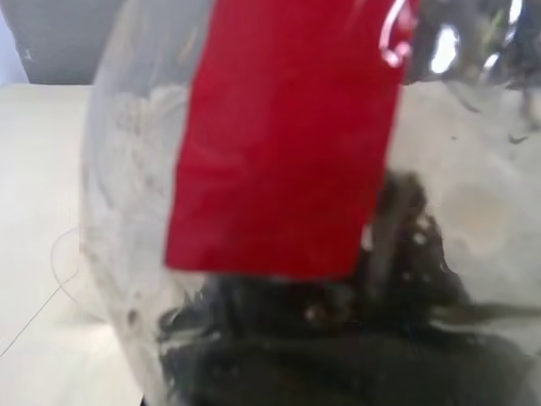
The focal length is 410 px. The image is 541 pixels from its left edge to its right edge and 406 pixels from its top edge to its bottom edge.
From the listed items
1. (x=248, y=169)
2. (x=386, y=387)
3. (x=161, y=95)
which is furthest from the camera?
(x=161, y=95)

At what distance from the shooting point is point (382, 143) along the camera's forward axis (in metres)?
0.120

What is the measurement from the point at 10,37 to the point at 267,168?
786 mm

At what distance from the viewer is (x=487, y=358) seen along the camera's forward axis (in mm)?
97

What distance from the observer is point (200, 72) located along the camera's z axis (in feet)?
0.434

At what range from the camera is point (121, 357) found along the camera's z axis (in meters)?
0.222

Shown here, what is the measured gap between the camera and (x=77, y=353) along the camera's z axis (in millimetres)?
226

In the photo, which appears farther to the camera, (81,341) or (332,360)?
(81,341)

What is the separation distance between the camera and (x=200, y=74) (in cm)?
13.2

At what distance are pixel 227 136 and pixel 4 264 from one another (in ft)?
0.866

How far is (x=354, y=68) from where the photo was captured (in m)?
0.123

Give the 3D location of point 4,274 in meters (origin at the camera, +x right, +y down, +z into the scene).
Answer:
(-0.190, 0.051, 0.288)

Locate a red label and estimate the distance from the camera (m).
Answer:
(288, 115), 0.117 m

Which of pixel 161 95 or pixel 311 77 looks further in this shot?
pixel 161 95

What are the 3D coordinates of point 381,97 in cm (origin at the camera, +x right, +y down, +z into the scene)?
(3.4, -3.2, 12.3)

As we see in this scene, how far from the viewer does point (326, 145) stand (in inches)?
4.60

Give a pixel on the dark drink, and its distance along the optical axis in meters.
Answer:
(360, 381), 0.085 meters

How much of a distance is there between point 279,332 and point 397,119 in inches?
2.99

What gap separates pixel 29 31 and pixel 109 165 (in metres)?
0.657
